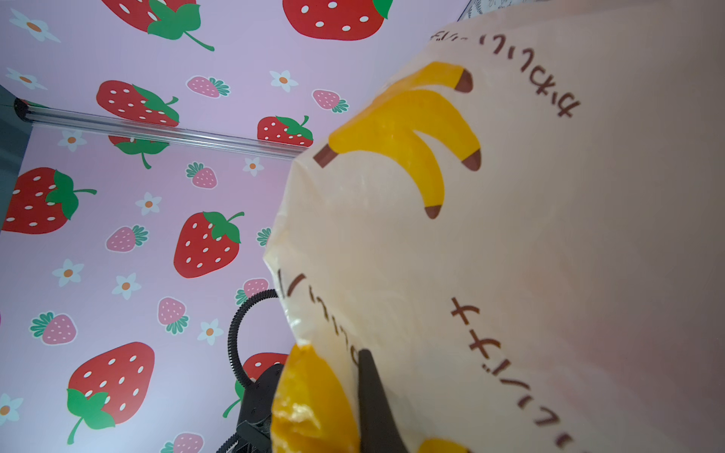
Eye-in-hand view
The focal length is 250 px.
From the lens, the surface at column 375, row 107 is about 5.7 in away.
The camera sees the surface at column 332, row 364 at a depth of 3.1 in.
Comparing the surface at column 271, row 146 with the surface at column 203, row 304, the nearer to the camera is the surface at column 203, row 304.
From the viewpoint of this photo, the surface at column 99, row 413 is 24.1 in away.
